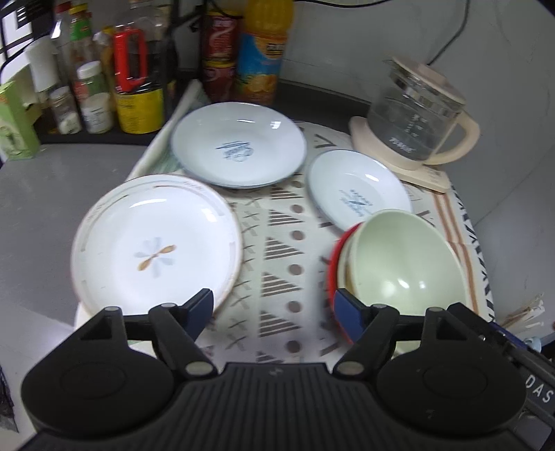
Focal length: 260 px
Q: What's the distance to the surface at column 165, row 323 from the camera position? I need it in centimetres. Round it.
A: About 8 cm.
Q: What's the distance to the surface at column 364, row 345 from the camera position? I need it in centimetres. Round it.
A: About 7 cm.
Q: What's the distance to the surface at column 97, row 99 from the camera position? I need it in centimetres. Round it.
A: About 31 cm.
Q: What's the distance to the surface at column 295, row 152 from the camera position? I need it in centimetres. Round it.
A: About 37 cm.
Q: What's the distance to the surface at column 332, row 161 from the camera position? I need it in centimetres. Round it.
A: About 38 cm.
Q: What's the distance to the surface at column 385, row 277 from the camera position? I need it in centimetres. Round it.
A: About 29 cm.
